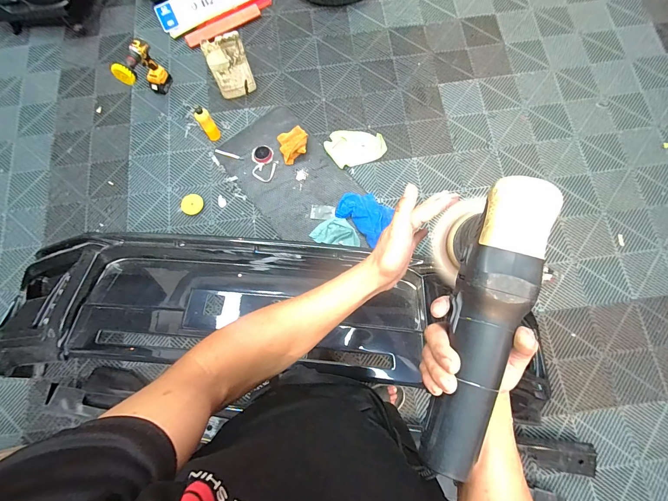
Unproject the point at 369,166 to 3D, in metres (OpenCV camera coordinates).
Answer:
(0.168, -0.395, 1.496)

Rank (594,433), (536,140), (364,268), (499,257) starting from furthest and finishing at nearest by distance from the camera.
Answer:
1. (536,140)
2. (594,433)
3. (364,268)
4. (499,257)

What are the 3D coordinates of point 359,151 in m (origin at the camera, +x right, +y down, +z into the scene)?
(0.122, -0.465, 1.502)

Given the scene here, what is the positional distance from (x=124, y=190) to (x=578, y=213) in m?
2.095

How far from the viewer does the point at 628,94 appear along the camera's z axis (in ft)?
4.998

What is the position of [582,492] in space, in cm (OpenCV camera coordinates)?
(88.2, 85.9, 113.1)

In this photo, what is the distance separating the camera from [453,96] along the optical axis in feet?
5.104

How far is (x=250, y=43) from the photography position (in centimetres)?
162.9

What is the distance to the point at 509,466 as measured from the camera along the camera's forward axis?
330 millimetres

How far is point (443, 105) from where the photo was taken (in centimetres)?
155.2

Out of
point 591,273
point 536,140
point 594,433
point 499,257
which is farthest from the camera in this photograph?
point 536,140

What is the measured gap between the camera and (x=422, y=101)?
158.4cm

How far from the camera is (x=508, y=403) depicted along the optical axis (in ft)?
1.143

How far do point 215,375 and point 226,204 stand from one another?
1.257 m

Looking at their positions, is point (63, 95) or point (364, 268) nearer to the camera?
point (364, 268)

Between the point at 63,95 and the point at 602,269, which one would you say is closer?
the point at 602,269

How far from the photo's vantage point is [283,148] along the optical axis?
4.805 feet

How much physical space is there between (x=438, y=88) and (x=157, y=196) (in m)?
1.454

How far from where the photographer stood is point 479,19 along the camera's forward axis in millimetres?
1671

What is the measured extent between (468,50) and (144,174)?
1.727m

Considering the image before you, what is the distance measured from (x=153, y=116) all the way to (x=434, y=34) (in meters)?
1.490

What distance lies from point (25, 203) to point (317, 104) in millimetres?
1560

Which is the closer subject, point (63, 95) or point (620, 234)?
point (620, 234)
